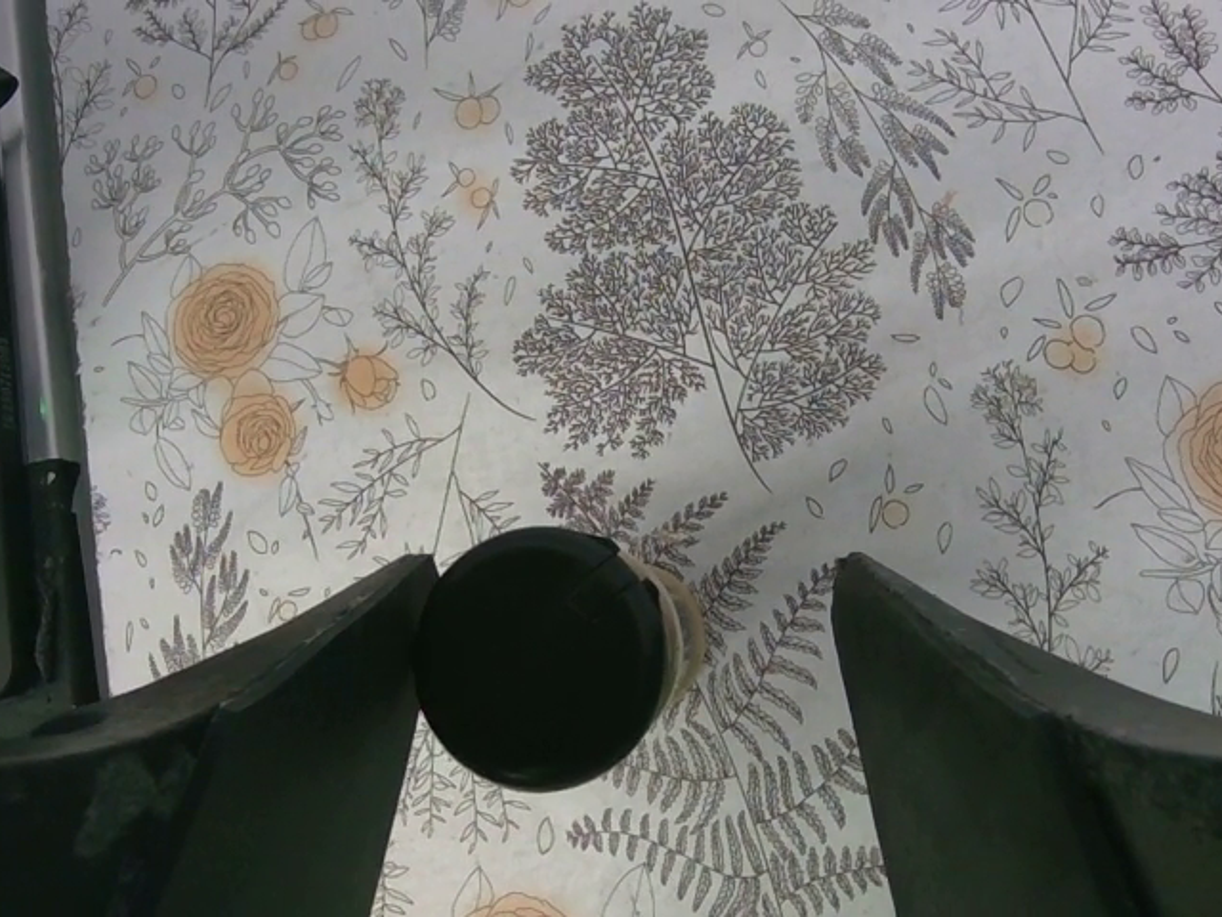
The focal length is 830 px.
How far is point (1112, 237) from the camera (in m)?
0.23
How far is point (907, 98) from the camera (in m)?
0.24
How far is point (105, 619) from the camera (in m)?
0.26
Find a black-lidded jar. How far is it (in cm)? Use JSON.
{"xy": [539, 658], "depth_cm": 12.6}
